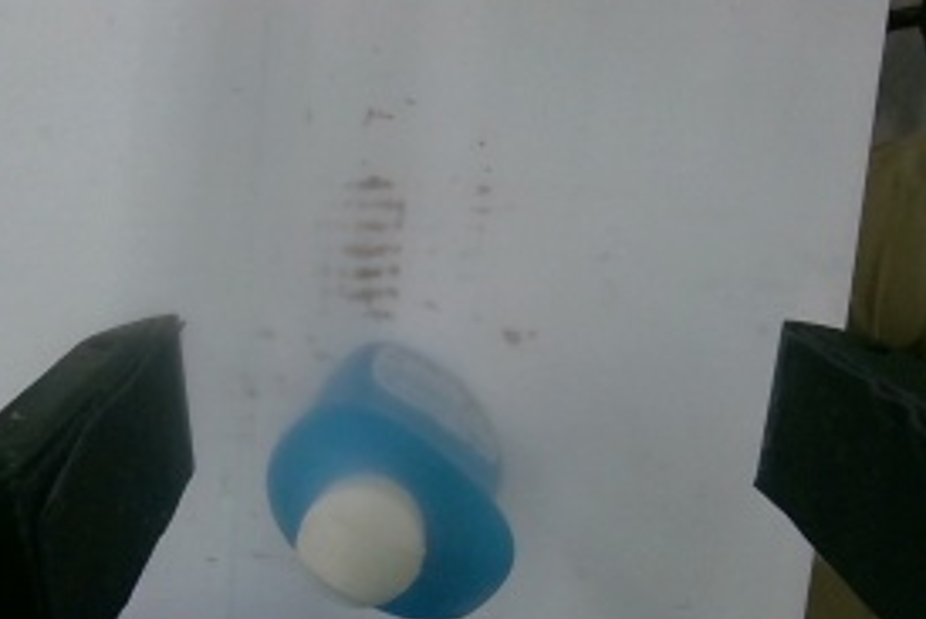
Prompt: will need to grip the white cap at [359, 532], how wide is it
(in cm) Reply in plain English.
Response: Width-wise, the white cap at [359, 532] comes in at 3.3 cm.

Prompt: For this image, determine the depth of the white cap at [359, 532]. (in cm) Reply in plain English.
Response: Relative to the camera, the white cap at [359, 532] sits at a depth of 18.7 cm.

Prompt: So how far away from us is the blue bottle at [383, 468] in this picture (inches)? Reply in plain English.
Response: In camera coordinates, the blue bottle at [383, 468] has a depth of 8.1 in.

